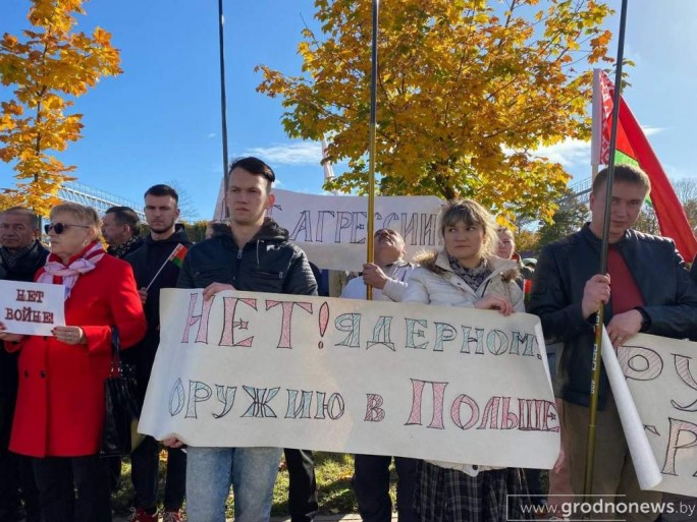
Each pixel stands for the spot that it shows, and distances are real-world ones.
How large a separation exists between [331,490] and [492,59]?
4.99 metres

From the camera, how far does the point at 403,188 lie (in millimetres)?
6496

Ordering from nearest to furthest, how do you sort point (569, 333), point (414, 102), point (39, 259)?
1. point (569, 333)
2. point (39, 259)
3. point (414, 102)

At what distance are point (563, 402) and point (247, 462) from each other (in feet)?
5.09

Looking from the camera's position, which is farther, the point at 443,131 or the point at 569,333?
the point at 443,131

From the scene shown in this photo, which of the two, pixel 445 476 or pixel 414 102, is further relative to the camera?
pixel 414 102

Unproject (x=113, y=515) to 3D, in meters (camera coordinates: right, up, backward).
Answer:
(-1.67, -1.81, -3.66)

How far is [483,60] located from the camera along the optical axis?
6.16 metres

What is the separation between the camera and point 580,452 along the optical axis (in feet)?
8.03

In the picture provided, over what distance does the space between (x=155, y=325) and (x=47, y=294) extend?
2.92ft

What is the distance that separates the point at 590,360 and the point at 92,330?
247 cm

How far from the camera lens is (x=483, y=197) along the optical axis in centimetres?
660

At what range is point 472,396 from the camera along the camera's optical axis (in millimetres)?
2293

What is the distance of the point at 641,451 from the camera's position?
2141 millimetres

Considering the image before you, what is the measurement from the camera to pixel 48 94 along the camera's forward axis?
5.19 metres

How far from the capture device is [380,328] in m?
2.38

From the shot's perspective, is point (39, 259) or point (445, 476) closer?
point (445, 476)

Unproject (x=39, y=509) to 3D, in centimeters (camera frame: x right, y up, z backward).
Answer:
(-193, -155, -320)

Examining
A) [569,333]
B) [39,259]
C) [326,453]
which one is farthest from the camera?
[326,453]

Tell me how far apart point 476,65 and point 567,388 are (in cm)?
469

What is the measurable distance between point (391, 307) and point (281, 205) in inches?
96.5

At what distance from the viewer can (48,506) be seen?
2758mm

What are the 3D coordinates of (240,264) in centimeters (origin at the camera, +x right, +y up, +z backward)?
(-52, -1, -247)
